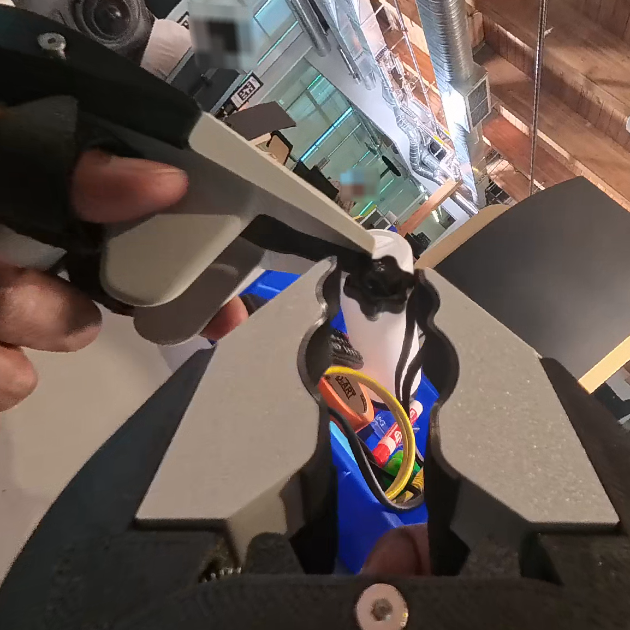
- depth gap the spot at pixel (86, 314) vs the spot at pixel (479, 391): 7.2 centimeters
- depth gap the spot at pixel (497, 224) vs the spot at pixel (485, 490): 65.6 centimeters
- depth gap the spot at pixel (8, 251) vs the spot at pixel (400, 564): 2.3 centimeters
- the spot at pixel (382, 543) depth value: 12.4 centimeters
